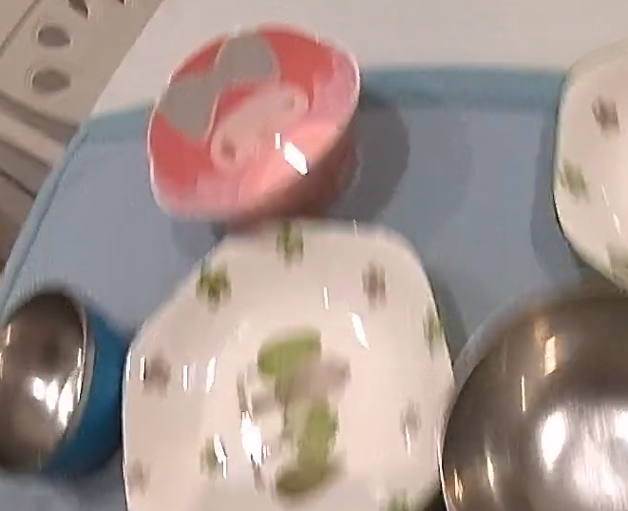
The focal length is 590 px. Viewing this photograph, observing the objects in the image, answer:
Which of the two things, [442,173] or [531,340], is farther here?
[442,173]

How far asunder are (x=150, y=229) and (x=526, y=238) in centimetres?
24.6

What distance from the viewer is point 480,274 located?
10.36 inches

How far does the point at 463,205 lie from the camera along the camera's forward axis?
28.7 centimetres

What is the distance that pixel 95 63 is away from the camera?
608mm

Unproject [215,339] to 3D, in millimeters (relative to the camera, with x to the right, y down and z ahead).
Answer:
(-53, 43, 307)

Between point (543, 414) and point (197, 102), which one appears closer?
point (543, 414)

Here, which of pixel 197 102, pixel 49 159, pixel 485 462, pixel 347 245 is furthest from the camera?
pixel 49 159

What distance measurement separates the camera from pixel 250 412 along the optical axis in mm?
282

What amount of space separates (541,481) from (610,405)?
36mm

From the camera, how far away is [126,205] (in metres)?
0.42

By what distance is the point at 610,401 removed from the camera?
17.5 cm

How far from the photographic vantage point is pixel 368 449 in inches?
9.58

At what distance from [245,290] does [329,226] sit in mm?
57

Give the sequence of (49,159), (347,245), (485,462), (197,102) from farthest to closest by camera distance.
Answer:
(49,159)
(197,102)
(347,245)
(485,462)

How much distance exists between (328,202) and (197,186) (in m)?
0.08

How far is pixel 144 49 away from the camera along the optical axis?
21.73 inches

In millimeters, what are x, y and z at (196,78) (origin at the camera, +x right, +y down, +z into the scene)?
(-74, -112, 348)

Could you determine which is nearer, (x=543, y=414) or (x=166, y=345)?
(x=543, y=414)

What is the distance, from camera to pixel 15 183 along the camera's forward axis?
3.275ft

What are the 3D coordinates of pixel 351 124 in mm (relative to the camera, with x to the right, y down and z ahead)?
(17, -66, 288)

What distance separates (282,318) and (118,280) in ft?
0.48

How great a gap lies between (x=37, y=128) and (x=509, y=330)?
541 mm
